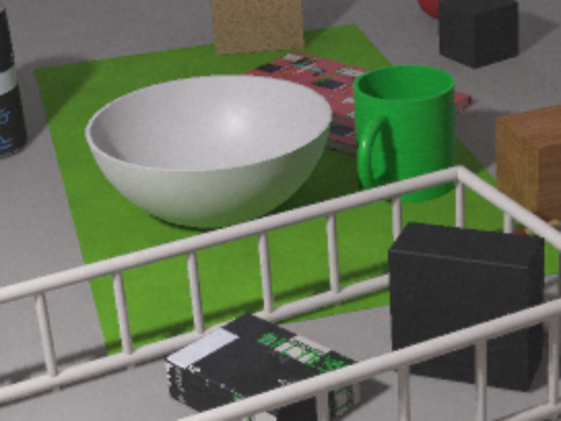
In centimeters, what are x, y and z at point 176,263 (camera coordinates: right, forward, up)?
(-7.2, 100.0, -3.6)

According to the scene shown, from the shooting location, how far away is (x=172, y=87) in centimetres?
112.2

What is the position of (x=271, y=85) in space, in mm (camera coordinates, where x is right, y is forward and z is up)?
(-7, 1114, 96)

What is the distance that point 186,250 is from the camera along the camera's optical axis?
34.01 inches

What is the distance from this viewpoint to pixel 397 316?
0.836 meters

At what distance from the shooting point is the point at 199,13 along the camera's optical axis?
148.4 centimetres

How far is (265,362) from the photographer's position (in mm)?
823

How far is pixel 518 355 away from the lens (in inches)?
32.12

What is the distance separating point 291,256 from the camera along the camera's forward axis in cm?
99.6

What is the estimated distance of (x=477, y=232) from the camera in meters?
0.830

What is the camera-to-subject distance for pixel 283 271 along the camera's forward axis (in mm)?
978
